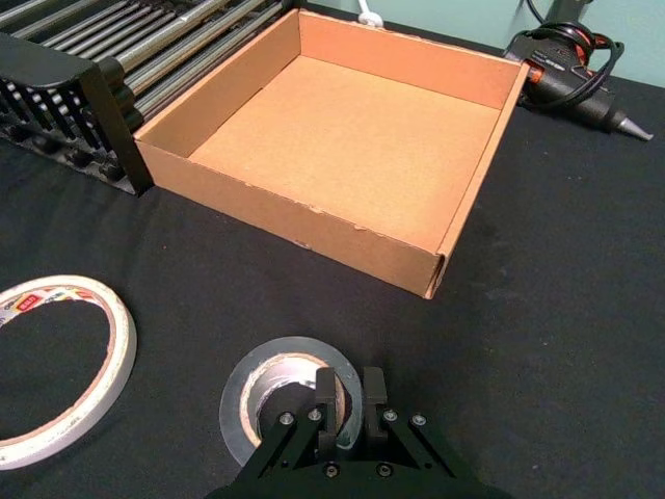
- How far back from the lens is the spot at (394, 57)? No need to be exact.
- 34 cm
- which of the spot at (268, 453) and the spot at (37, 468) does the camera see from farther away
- the spot at (37, 468)
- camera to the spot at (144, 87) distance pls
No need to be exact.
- 25 cm
